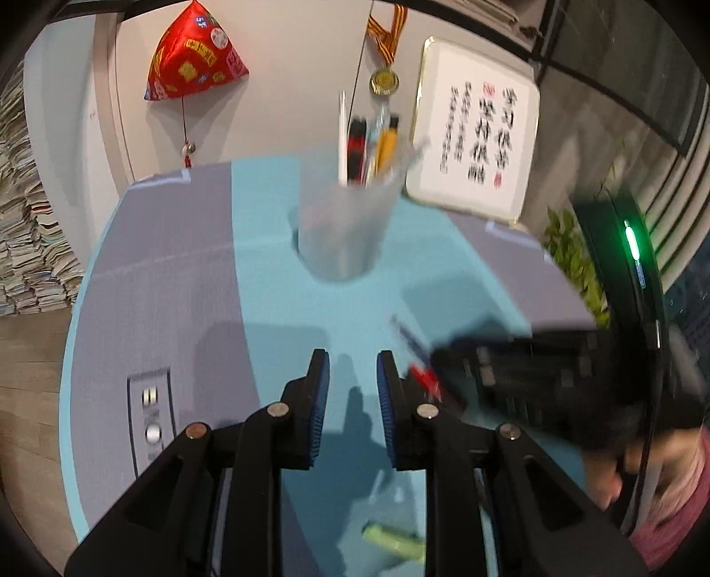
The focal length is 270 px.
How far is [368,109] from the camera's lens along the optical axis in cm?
52.2

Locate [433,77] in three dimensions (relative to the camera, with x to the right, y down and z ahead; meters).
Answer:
(0.097, -0.268, 0.258)

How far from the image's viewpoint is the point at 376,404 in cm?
16.8

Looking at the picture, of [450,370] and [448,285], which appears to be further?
[448,285]

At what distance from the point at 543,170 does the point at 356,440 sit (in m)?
0.913

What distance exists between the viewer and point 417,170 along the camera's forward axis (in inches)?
12.33

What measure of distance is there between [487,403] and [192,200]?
34.1 centimetres

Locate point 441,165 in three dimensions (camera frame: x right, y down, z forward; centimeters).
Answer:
(10.9, -15.9, 31.2)

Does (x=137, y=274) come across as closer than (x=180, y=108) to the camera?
Yes

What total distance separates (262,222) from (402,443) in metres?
0.250

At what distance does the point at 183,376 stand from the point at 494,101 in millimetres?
457

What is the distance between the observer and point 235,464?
0.173ft

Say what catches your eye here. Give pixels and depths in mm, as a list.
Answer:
- teal mat (444,249): 285 mm

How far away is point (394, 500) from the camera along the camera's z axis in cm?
12.7

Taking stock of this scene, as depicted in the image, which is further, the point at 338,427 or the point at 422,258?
the point at 422,258

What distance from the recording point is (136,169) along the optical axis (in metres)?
0.424

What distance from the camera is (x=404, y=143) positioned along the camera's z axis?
167 millimetres

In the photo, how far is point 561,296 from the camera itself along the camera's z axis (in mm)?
277
